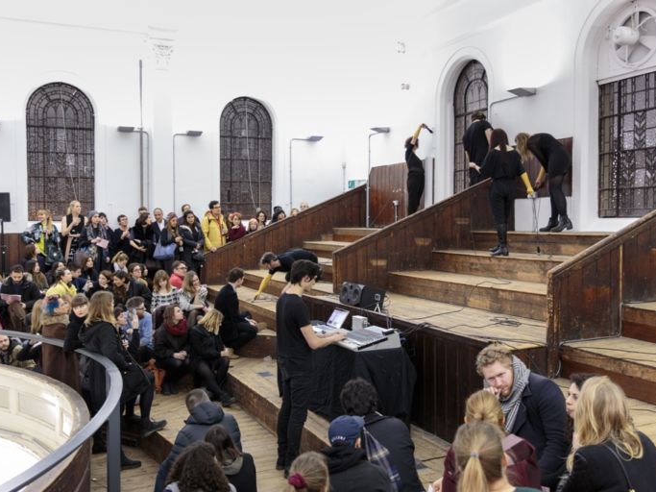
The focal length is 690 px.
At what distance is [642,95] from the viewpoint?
28.8 feet

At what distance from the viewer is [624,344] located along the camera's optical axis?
5401 millimetres

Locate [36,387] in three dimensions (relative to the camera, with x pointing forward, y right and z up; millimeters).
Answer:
(6965, -2949, -1431)

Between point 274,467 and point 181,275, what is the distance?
14.0ft

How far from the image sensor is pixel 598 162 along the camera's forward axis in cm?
935

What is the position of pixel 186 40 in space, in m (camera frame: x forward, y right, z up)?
(14.67, -2.99, 4.35)

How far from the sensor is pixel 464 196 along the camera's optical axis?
9210 millimetres

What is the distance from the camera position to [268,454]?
247 inches

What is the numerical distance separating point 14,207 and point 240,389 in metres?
8.26

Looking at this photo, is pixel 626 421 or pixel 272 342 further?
pixel 272 342

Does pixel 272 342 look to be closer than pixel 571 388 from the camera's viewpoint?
No

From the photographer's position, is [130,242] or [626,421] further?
[130,242]

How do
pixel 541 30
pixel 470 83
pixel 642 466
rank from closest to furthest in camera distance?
pixel 642 466
pixel 541 30
pixel 470 83

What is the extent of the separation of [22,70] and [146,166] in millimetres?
3002

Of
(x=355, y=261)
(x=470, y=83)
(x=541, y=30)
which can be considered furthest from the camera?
(x=470, y=83)

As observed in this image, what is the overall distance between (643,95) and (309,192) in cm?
864

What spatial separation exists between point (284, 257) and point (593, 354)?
15.0ft

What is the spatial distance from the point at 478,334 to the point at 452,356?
0.28 m

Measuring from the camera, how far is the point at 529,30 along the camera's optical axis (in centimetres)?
1002

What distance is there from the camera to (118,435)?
4.57 metres

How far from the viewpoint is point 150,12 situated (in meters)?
14.2

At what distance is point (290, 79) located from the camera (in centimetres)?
1573

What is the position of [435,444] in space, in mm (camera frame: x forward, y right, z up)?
(5675, 876, -1617)
